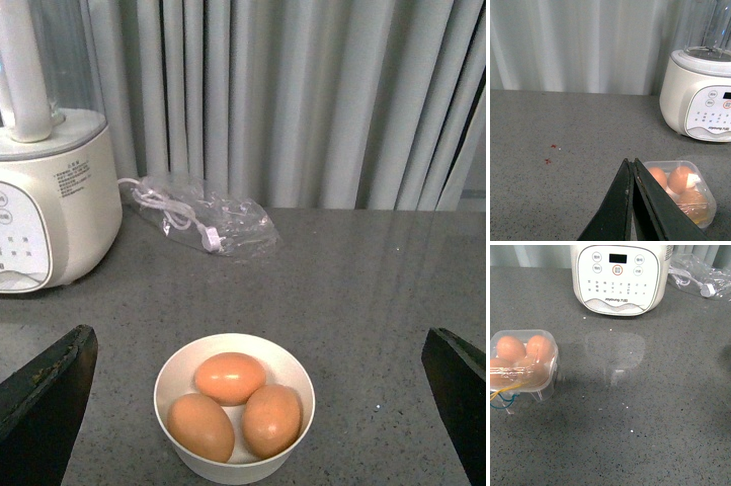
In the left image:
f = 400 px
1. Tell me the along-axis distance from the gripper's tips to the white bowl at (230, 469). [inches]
around 2.9 in
